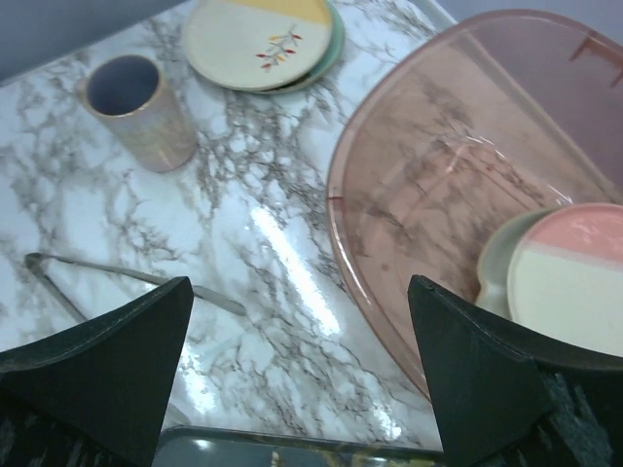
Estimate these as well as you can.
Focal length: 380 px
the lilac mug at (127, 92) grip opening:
8cm.
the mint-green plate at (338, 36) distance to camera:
53cm.
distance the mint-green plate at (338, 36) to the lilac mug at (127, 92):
29cm.
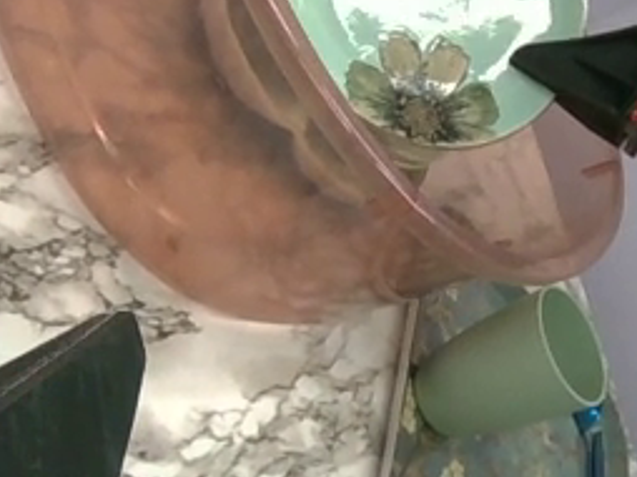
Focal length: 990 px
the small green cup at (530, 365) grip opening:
7cm.
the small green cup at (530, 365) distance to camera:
57cm.
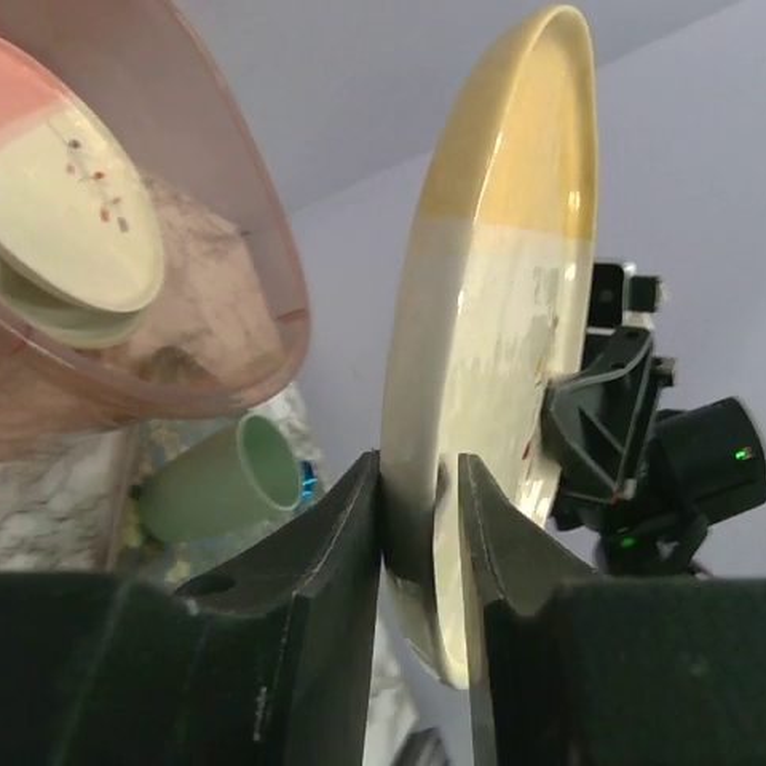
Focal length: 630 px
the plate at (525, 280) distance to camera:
23cm.
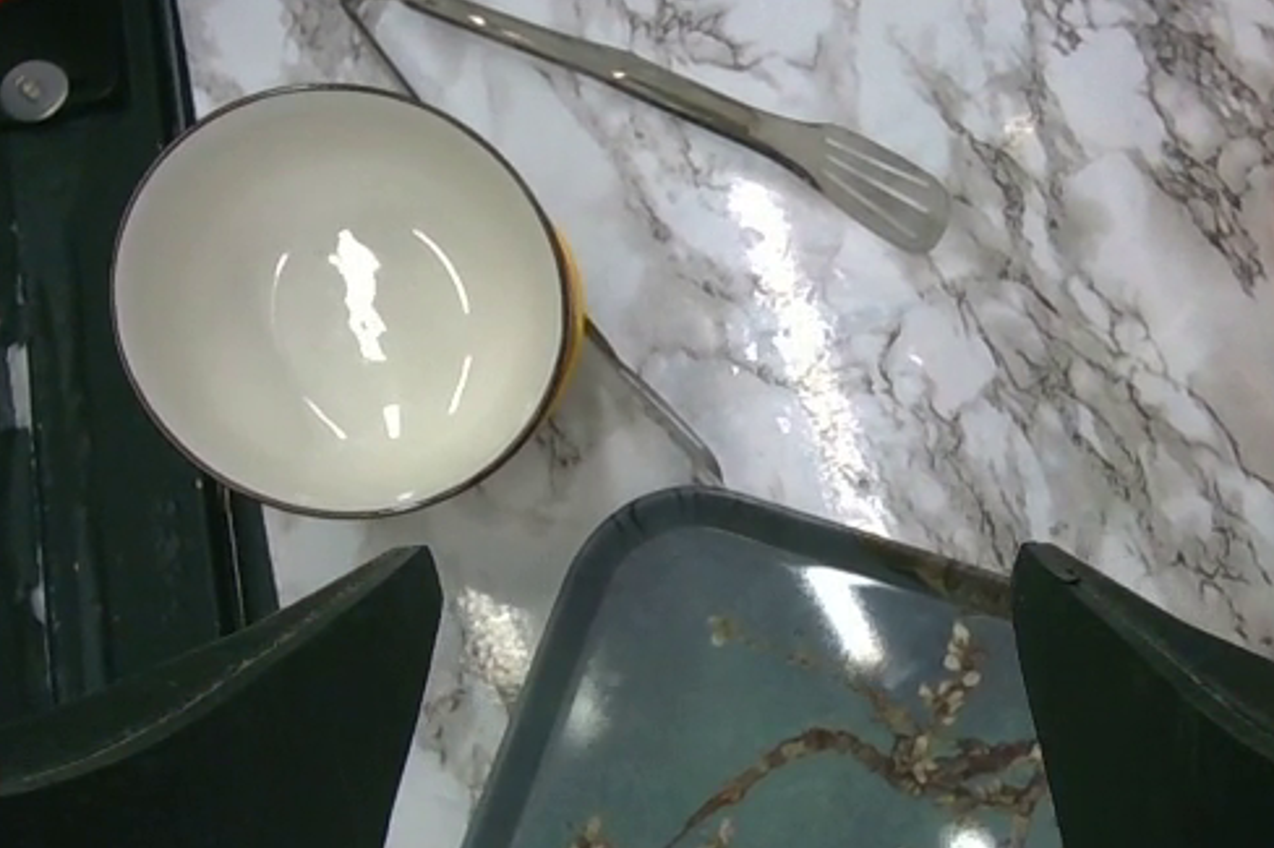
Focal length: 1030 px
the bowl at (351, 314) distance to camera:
28cm.
